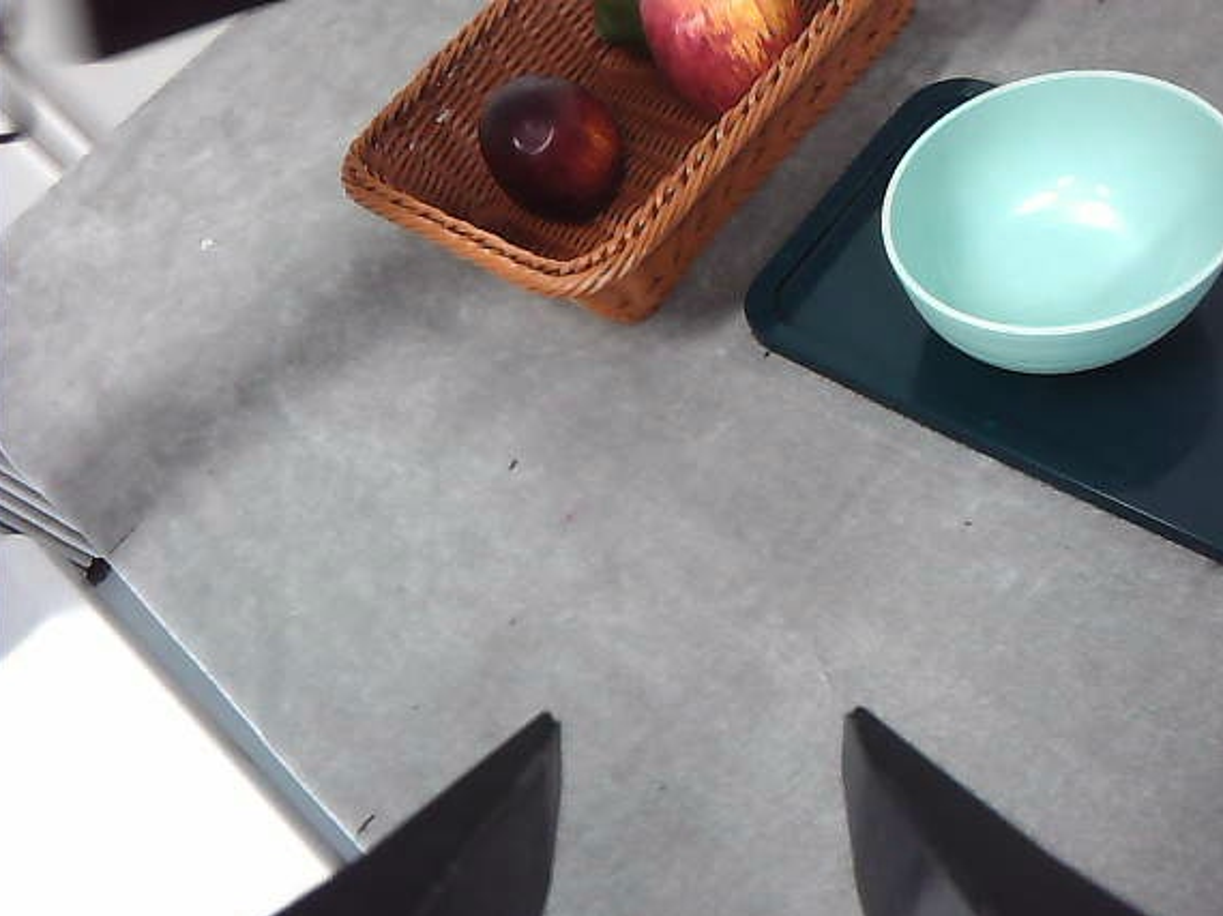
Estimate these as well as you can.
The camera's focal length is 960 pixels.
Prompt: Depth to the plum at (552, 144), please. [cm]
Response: Roughly 44.5 cm from the viewpoint.

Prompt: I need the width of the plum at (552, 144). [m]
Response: Around 0.070 m across.

